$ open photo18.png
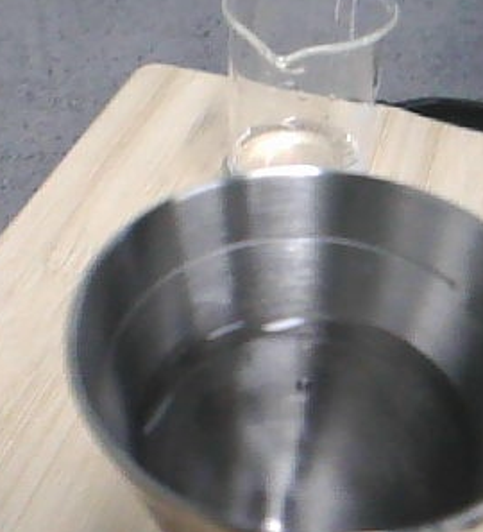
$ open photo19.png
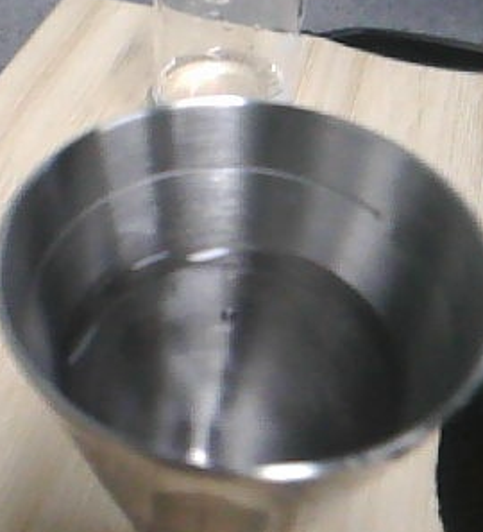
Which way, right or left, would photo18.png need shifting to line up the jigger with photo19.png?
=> Left
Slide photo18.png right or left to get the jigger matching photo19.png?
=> Left
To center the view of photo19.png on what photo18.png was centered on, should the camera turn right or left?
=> Left
